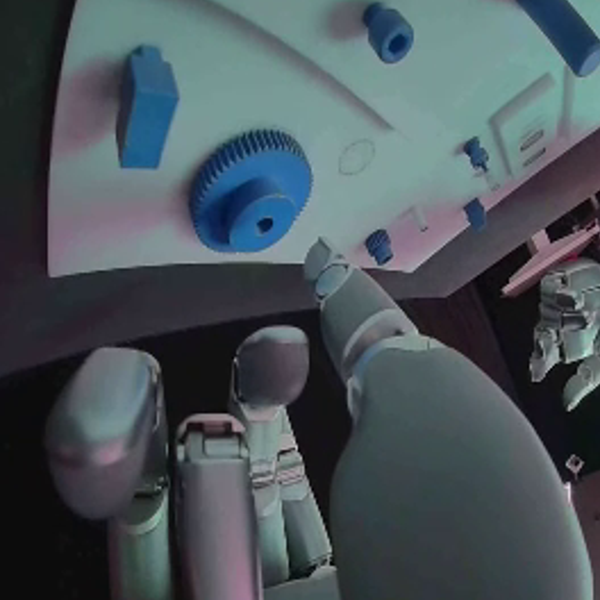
What's the distance to the spot at pixel [328, 203] from the camera position?
Looking through the camera, the spot at pixel [328, 203] is about 205 millimetres away.
What's the distance to the spot at pixel [346, 151] from the camera position?
Looking through the camera, the spot at pixel [346, 151] is about 168 millimetres away.
What's the distance to the spot at pixel [210, 296] from the camera position?
Looking through the camera, the spot at pixel [210, 296] is about 240 millimetres away.
What's the distance to the spot at pixel [228, 212] from the camera position?
Looking through the camera, the spot at pixel [228, 212] is about 139 millimetres away.
What's the distance to the spot at pixel [251, 153] from the camera position?
Looking through the camera, the spot at pixel [251, 153] is about 127 millimetres away.
